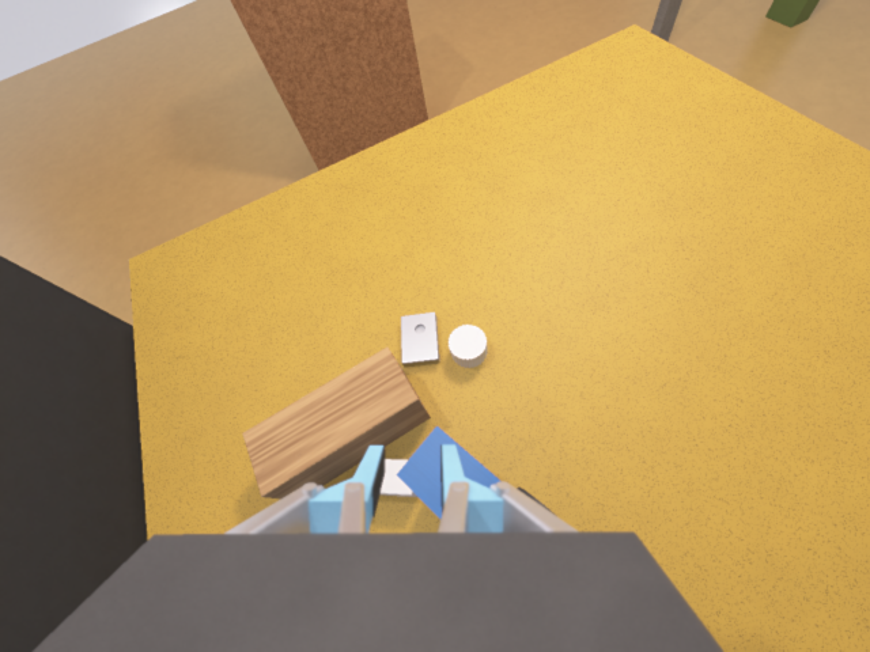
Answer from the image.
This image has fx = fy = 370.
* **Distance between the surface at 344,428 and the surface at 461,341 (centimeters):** 16.7
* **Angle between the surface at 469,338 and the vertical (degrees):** 90
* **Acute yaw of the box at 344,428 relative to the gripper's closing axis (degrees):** 30
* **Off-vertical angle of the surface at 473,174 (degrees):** 90
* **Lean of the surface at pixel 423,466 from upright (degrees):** 90
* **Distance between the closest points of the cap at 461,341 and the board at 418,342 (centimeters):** 1.5
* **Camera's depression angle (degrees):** 61
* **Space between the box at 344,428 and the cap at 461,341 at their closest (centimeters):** 6.1
